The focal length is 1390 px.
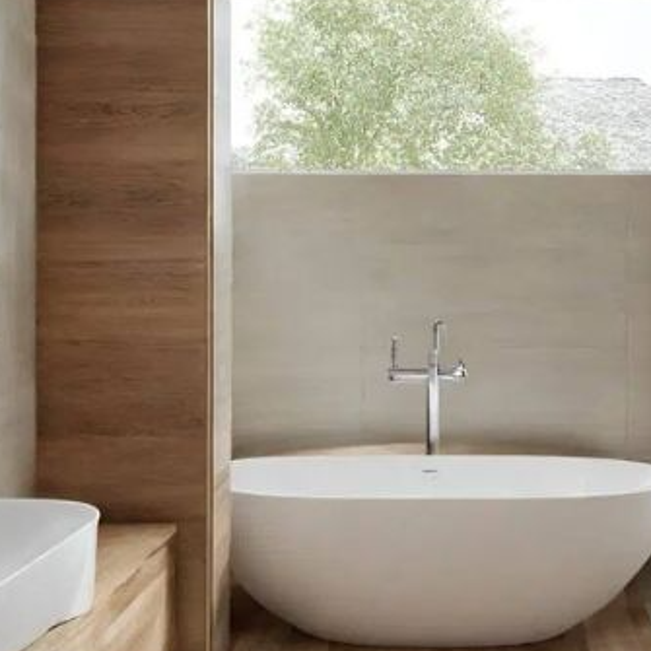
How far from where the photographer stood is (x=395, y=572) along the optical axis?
169 inches

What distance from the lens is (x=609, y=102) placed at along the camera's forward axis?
18.4ft

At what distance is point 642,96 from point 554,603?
2245mm

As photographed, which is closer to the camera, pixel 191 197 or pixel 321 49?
pixel 191 197

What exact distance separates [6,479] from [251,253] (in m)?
2.04

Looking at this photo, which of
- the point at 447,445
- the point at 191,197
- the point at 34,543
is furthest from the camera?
the point at 447,445

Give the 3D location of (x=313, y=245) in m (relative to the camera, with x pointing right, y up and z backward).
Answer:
(-0.05, 0.32, -5.51)

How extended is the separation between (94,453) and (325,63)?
230 centimetres

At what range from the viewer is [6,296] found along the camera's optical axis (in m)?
3.67

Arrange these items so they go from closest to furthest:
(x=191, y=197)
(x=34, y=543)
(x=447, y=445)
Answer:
(x=34, y=543)
(x=191, y=197)
(x=447, y=445)

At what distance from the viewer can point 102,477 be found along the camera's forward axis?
397 cm

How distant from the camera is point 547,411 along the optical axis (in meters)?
5.51

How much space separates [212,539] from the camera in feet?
13.3

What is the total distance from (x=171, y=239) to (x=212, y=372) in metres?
0.39

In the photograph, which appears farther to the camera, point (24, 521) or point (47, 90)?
point (47, 90)

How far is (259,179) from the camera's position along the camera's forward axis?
5.51m

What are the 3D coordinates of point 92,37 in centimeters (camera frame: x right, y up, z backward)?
(-66, 81, -393)

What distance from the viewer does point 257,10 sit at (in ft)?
18.5

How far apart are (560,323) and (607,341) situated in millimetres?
196

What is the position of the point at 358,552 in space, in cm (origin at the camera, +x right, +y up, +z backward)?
(10, -70, -430)

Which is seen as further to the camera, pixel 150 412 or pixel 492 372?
pixel 492 372

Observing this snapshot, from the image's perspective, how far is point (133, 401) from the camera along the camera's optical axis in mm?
3956

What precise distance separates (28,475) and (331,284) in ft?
6.27
